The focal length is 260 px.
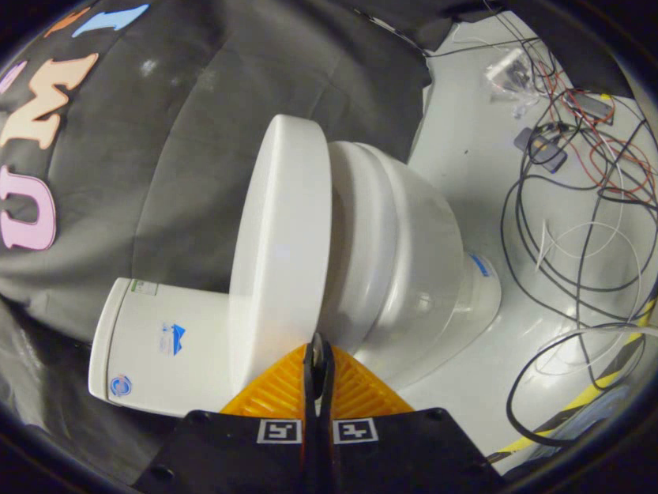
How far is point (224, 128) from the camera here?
1.849 feet

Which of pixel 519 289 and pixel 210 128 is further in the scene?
pixel 210 128

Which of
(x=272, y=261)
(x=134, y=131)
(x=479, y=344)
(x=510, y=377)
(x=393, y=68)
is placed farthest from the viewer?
(x=393, y=68)

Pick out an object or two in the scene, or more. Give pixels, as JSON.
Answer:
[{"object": "white toilet bowl", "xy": [410, 254]}]

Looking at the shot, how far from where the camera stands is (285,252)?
0.13 meters

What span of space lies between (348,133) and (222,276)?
59.3 centimetres

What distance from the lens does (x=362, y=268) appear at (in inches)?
6.14

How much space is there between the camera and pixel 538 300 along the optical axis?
32.6 cm

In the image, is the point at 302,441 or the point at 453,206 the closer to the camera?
the point at 302,441

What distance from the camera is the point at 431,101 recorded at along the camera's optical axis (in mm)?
672

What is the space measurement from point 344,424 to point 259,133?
2.290 feet

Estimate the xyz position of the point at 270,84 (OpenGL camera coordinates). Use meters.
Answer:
(-0.153, 0.500, -0.553)

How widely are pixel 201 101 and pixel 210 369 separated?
0.71m

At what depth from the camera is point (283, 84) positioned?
0.56 m

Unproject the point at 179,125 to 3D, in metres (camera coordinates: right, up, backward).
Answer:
(-0.380, 0.361, -0.514)

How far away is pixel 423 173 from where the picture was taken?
665 millimetres

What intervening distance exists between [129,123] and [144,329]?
58.3cm

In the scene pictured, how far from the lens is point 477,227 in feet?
1.60
